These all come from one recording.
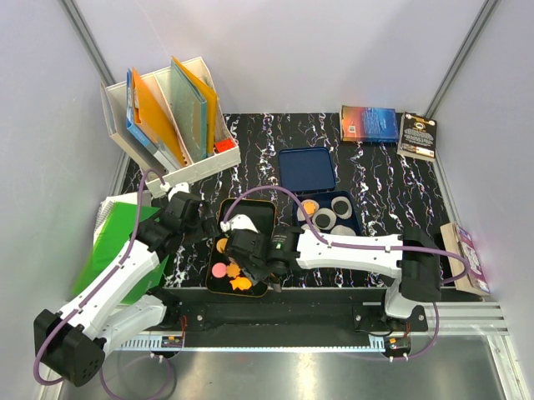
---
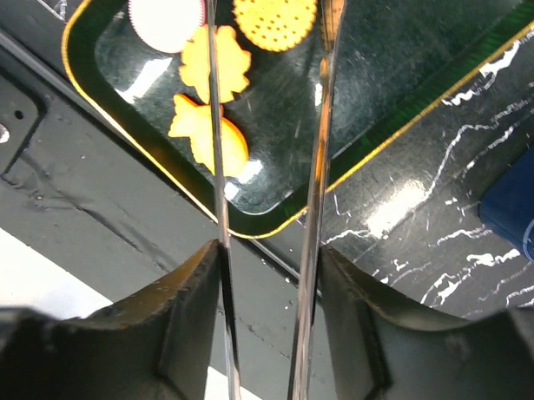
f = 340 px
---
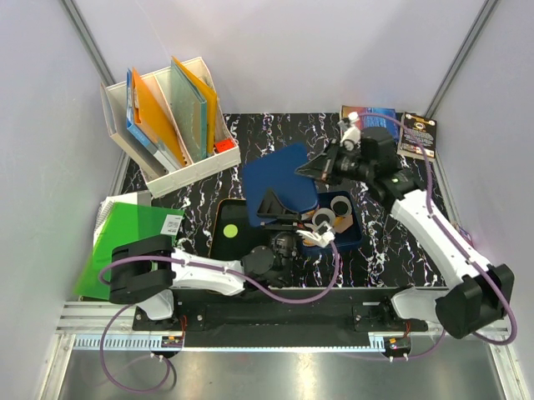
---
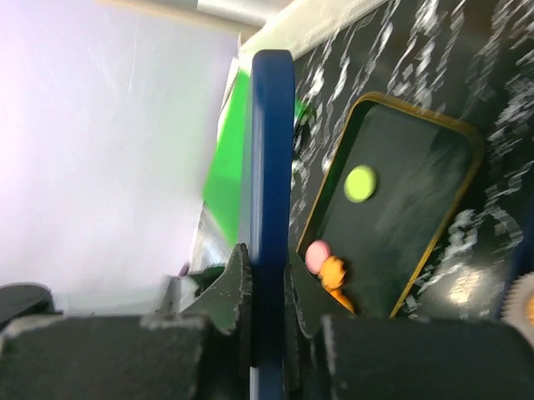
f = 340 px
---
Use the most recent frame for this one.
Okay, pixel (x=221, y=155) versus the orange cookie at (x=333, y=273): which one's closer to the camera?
The orange cookie at (x=333, y=273).

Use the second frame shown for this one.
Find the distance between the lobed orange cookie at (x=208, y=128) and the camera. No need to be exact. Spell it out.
Twenty-two centimetres.

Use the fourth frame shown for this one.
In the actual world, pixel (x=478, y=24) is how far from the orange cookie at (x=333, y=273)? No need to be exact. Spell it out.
Thirty-three centimetres.

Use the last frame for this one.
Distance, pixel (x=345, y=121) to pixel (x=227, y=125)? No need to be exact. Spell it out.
Thirty-five centimetres.

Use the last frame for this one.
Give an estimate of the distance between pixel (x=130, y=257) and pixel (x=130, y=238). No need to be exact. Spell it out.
Five centimetres.

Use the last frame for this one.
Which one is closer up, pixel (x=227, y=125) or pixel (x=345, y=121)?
Pixel (x=345, y=121).

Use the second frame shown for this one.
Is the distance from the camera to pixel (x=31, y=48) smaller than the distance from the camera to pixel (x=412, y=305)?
No.

